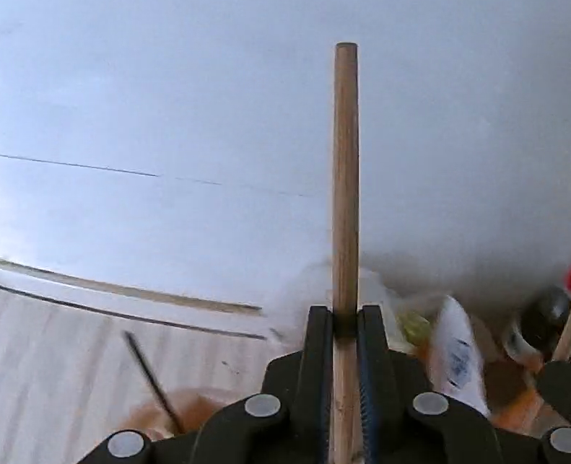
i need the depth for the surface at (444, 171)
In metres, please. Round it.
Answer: Measured from the camera, the surface at (444, 171) is 0.35 metres away.
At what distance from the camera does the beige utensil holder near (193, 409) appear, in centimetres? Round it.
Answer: Looking through the camera, the beige utensil holder near (193, 409) is about 27 centimetres away.
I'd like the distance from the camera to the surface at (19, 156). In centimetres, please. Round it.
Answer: The surface at (19, 156) sits 38 centimetres from the camera.
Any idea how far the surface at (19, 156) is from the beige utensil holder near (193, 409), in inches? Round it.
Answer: The real-world distance between the surface at (19, 156) and the beige utensil holder near (193, 409) is approximately 12 inches.
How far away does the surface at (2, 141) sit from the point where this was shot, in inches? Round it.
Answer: The camera sees the surface at (2, 141) at a depth of 14 inches.
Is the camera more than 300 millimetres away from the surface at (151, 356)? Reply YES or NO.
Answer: YES
